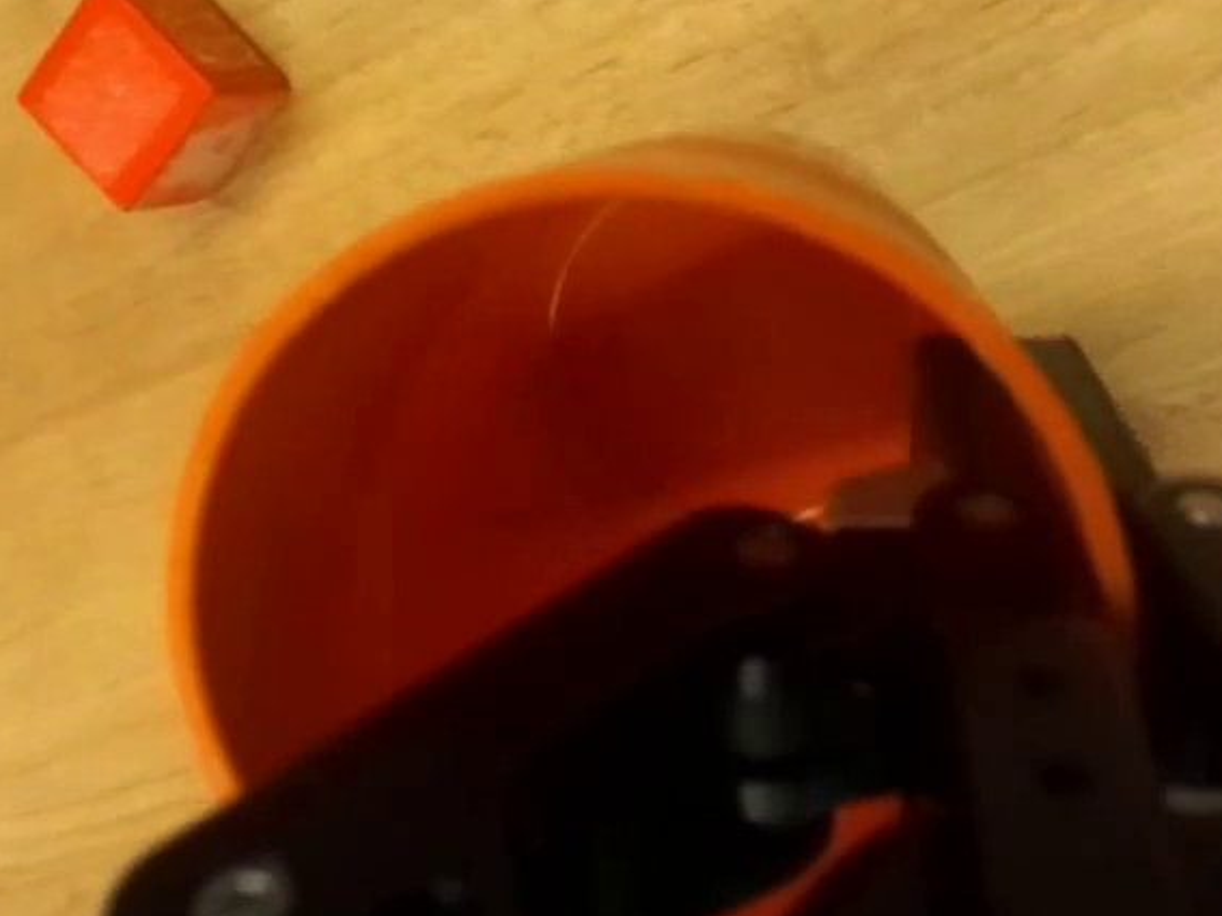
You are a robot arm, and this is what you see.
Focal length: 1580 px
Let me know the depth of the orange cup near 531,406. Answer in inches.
The orange cup near 531,406 sits about 7.8 in away.
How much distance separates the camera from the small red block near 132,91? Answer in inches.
Somewhere near 12.9 in.
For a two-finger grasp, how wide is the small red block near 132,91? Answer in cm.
About 4.7 cm, judging by the image.
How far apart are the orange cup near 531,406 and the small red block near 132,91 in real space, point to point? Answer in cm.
Around 17.0 cm.
